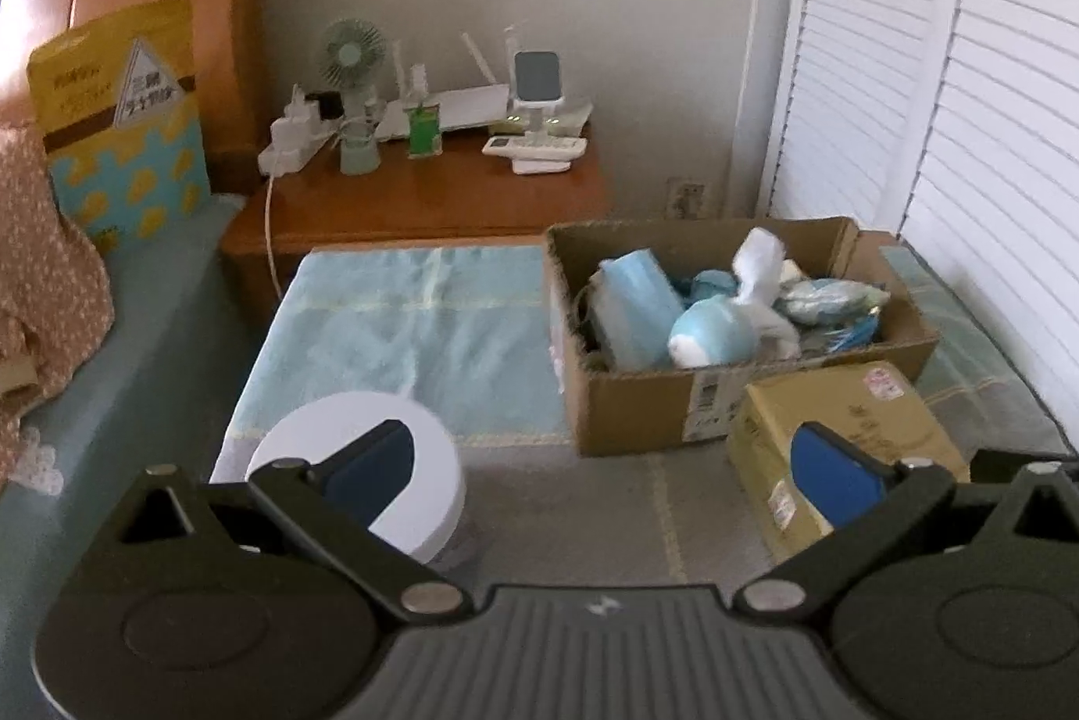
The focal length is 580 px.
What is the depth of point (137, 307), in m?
0.509
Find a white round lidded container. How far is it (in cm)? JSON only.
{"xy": [430, 482], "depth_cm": 21.9}
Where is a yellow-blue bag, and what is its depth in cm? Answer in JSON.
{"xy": [118, 123], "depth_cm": 52.6}
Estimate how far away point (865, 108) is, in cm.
68.6
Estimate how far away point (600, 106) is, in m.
0.982
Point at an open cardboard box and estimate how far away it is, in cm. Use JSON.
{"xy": [649, 413], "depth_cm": 29.8}
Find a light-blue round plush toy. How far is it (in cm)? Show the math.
Location: (708, 336)
Edges: (667, 349), (749, 323)
Span in pixels = sqrt((749 - 667)**2 + (349 - 323)**2) = 86 px
Actual span ~ 4.5 cm
Depth = focal length * actual span / span in pixels = 580 * 4.5 / 86 = 30.3 cm
